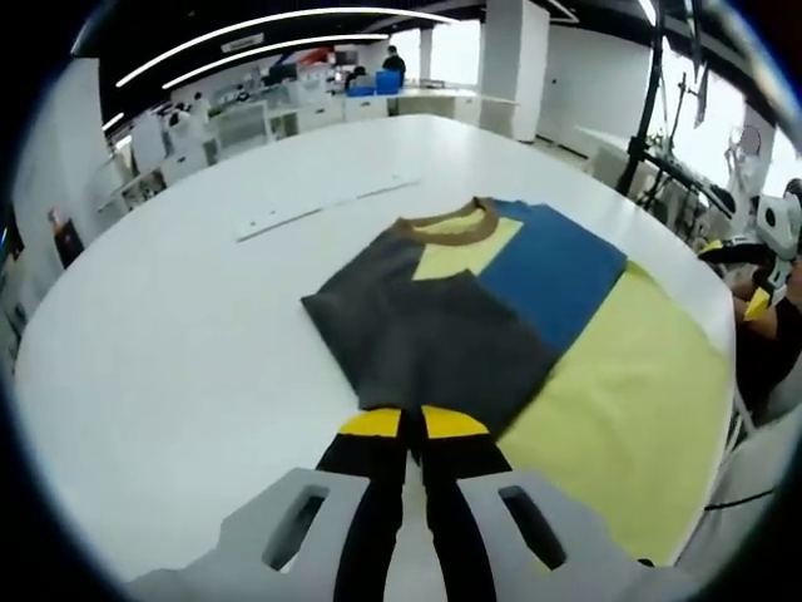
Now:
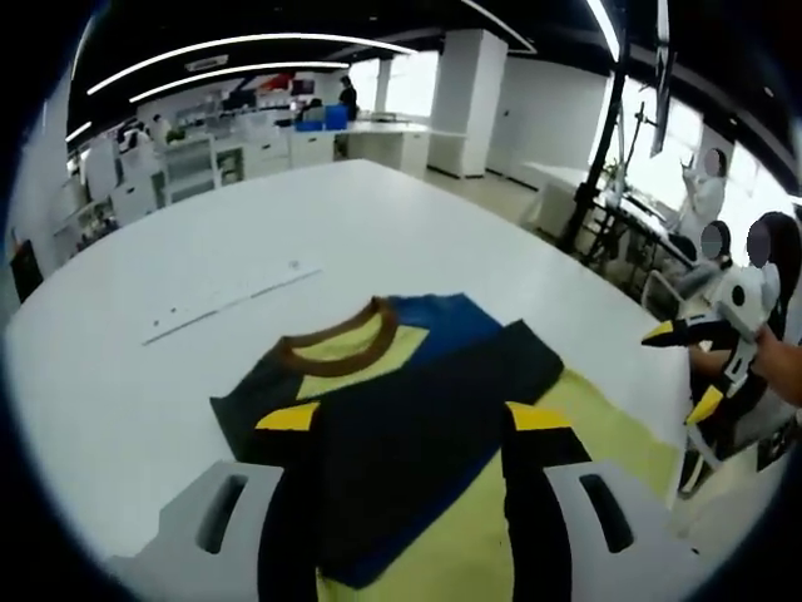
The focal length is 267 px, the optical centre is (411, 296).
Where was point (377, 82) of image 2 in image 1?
[420, 51]
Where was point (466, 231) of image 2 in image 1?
[537, 167]
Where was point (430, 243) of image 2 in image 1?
[509, 171]
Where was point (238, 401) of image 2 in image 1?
[360, 265]
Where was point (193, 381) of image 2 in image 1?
[304, 258]
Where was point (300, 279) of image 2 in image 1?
[402, 187]
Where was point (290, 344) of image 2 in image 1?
[408, 223]
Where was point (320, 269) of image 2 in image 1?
[418, 181]
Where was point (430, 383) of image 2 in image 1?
[534, 254]
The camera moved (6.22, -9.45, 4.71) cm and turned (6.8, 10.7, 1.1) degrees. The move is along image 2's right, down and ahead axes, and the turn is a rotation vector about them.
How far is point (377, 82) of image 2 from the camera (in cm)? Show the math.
Same point in image 1: (420, 51)
Lens distortion: too large to triangulate
Depth: about 447.2 cm
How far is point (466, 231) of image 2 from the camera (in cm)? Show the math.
Same point in image 1: (537, 167)
Lens distortion: too large to triangulate
Depth: about 51.5 cm
